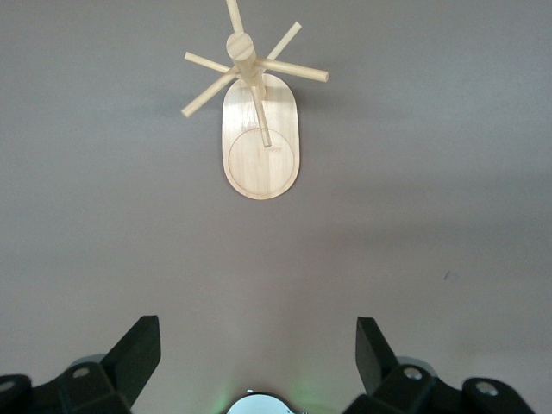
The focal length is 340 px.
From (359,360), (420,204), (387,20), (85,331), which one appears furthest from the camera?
(85,331)

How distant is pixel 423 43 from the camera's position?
0.574 m

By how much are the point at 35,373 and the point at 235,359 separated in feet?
1.397

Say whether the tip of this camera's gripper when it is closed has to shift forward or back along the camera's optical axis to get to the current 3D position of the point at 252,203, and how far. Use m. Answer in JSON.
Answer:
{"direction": "forward", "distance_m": 0.466}

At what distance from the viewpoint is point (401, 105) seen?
1.950ft

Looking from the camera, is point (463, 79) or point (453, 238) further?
point (453, 238)

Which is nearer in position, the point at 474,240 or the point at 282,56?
the point at 282,56

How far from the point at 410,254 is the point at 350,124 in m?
0.275

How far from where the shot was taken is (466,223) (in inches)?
25.05

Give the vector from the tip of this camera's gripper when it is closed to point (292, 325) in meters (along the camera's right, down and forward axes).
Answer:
(0.039, 0.172, 0.517)

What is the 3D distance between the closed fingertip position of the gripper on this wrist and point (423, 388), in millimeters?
86

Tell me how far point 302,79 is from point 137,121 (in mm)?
305

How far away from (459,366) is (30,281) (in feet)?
2.939

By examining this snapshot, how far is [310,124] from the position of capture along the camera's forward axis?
1.974ft

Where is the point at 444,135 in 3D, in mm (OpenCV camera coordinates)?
(302, -136, 605)

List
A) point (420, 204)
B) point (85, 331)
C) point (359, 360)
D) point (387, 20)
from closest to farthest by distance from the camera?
point (359, 360) < point (387, 20) < point (420, 204) < point (85, 331)

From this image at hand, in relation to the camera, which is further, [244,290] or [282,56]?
[244,290]

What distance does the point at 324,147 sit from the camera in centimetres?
61.0

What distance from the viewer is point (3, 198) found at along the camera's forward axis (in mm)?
628

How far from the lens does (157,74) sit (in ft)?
1.920

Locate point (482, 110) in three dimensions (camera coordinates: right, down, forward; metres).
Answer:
(0.367, -0.180, 0.596)

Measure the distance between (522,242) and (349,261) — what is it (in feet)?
1.104

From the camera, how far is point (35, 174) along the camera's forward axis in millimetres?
619

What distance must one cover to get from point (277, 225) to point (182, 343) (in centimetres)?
32.1

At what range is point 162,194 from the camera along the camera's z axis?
0.627 metres

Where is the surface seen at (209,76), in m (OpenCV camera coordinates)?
(-0.122, -0.236, 0.586)

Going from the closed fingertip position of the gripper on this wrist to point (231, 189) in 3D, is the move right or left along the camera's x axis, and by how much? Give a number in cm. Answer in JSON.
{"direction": "left", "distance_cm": 7.8}
